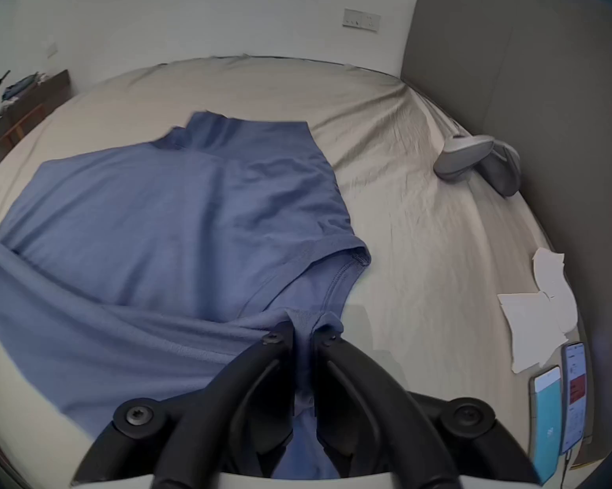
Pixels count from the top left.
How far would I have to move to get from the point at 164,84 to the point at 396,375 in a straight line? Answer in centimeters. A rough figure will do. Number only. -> 93
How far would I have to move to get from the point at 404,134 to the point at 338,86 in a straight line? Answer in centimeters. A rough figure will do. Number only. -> 30
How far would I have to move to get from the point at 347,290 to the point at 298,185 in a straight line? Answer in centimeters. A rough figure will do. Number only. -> 12
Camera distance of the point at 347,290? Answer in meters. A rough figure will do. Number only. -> 0.17
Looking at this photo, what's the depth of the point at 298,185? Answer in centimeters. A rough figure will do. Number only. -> 23
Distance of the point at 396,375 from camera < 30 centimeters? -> Yes.
